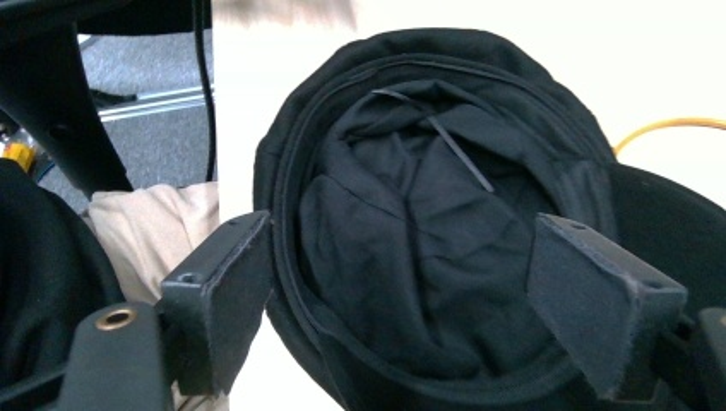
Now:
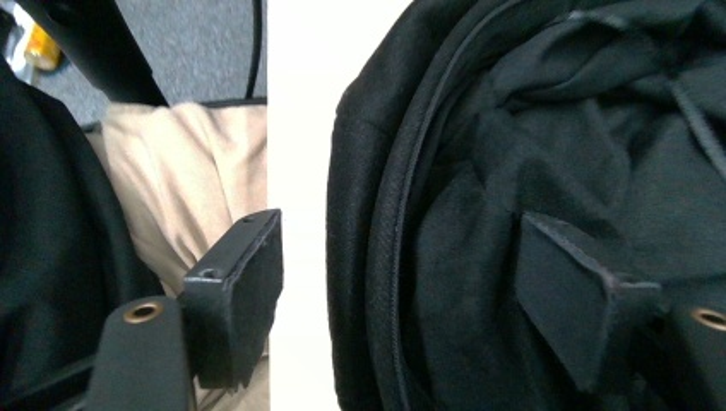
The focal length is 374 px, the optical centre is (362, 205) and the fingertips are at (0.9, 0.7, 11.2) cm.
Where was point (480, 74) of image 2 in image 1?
[330, 126]
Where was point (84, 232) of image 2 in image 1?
[82, 275]
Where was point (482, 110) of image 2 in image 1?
[330, 141]
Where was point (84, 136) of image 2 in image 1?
[78, 216]
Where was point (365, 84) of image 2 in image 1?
[269, 135]
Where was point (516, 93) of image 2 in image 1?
[349, 132]
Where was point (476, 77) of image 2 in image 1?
[328, 128]
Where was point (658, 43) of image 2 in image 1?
[422, 103]
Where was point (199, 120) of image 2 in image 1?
[169, 194]
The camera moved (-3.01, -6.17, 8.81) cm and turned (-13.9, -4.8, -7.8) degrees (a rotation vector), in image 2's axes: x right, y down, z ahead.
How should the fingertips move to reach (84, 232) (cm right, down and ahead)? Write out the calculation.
Same point in image 1: (82, 275)
Lens distortion: small
Corrected for the turn = (82, 275) rotated by (13.9, 4.8, 7.8) degrees = (129, 148)
Disparity in y = 148 - 232 = -84 px
Pixels from centre = 148 - 205 = -57 px
Depth = (focal length * move down - pixels from centre * move ahead) / disparity = (374 * (-6.17) - (-57) * 8.81) / (-84) = (-2307.58 - (-502.17)) / (-84) = -1805.41 / (-84) = 21.5 cm
Right of the camera ~ -16.2 cm
Down from the camera ~ 1.6 cm
Offset = (right, down, depth) - fingertips = (-16.2, 1.6, 21.5) - (0.9, 0.7, 11.2) = (-17.1, 0.9, 10.3) cm
Is that point where the fingertips would close? no
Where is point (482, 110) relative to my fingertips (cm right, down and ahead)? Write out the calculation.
Same point in image 1: (330, 141)
Lens distortion: small
Corrected for the turn = (330, 141) rotated by (13.9, 4.8, 7.8) degrees = (376, 40)
Disparity in x = 376 - 482 = -106 px
Pixels from centre = 376 - 362 = 14 px
Depth = (focal length * move right - pixels from centre * move ahead) / disparity = (374 * (-3.01) - 14 * 8.81) / (-106) = (-1125.74 - 123.34) / (-106) = -1249.08 / (-106) = 11.8 cm
Right of the camera = (x - centre x) * depth / focal length = (482 - 362) * 11.8 / 374 = 3.8 cm
Down from the camera = (y - centre y) * depth / focal length = (110 - 205) * 11.8 / 374 = -3.0 cm
Offset = (right, down, depth) - fingertips = (3.8, -3.0, 11.8) - (0.9, 0.7, 11.2) = (2.9, -3.7, 0.6) cm
Is that point where the fingertips would close? no
